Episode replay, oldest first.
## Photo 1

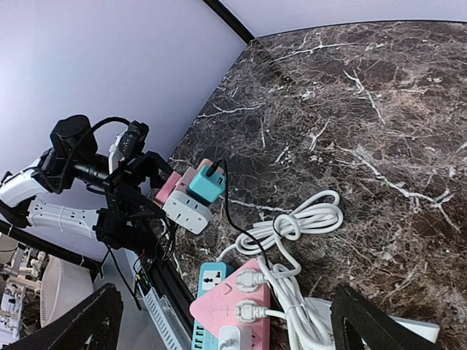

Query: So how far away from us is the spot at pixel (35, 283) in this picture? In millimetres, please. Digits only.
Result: 996
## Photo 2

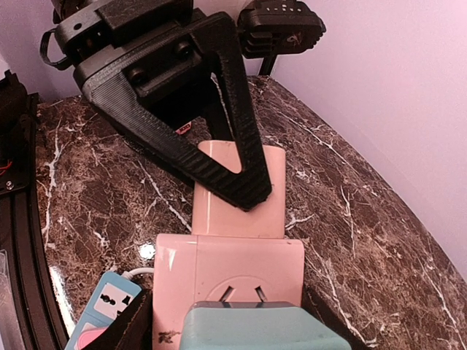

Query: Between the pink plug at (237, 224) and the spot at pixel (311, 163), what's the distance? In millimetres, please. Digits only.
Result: 454
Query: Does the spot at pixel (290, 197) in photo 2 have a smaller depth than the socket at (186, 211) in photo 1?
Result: No
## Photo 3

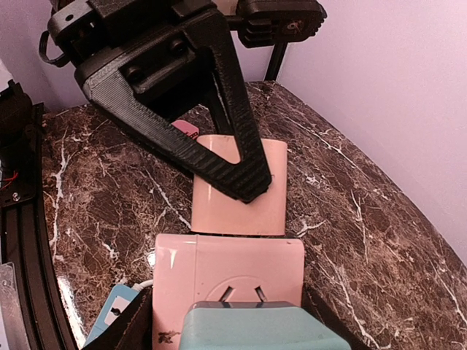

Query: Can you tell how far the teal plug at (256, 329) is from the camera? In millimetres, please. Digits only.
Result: 60
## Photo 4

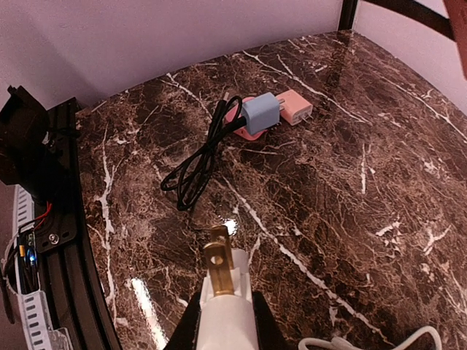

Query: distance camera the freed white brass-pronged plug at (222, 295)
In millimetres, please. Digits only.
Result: 81
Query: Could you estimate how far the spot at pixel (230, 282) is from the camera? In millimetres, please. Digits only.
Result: 83
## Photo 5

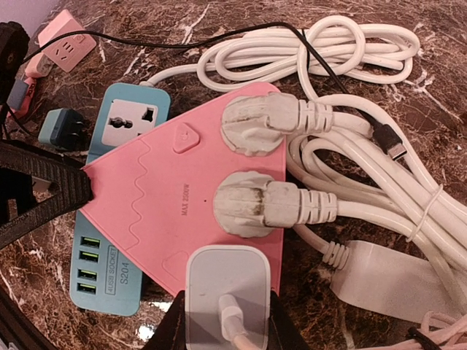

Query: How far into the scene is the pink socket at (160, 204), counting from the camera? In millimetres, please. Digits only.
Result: 121
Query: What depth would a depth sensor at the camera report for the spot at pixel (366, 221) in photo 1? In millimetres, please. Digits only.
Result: 290
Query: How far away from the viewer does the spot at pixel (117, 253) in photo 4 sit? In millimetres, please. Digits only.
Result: 252
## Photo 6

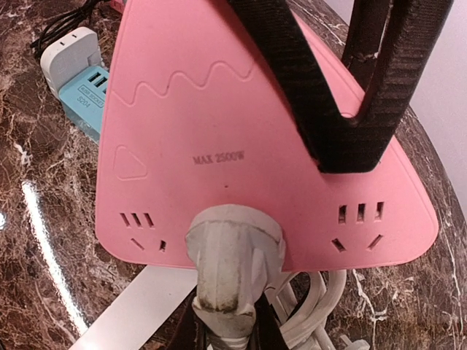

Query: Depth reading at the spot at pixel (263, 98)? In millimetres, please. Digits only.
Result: 60
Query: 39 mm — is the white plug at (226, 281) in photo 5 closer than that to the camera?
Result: No
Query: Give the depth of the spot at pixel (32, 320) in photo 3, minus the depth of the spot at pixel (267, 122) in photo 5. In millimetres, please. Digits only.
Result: 87
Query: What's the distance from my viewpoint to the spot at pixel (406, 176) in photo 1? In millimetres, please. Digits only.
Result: 273
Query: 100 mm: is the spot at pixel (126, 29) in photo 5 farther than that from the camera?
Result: Yes
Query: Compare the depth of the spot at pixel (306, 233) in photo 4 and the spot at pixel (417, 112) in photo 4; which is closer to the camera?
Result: spot at pixel (306, 233) in photo 4
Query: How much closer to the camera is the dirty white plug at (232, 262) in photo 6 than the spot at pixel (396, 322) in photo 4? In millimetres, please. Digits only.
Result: 121
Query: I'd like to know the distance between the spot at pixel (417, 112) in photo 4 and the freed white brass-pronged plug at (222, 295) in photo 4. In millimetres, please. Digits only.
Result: 473
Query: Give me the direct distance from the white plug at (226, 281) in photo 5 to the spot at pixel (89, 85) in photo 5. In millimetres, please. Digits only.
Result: 282
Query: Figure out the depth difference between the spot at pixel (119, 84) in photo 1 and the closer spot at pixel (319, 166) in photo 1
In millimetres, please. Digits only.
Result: 294
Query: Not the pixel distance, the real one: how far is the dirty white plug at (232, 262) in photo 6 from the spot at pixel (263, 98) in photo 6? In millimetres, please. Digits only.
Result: 45
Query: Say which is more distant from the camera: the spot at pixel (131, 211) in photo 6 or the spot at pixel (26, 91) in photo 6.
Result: spot at pixel (26, 91) in photo 6
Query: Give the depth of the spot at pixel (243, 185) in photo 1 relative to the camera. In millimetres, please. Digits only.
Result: 489
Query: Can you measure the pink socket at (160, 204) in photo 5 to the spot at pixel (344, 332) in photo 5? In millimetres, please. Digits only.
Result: 140
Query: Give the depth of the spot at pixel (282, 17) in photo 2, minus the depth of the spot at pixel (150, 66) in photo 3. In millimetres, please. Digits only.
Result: 31
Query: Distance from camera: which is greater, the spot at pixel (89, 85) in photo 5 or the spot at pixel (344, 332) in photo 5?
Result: spot at pixel (89, 85) in photo 5
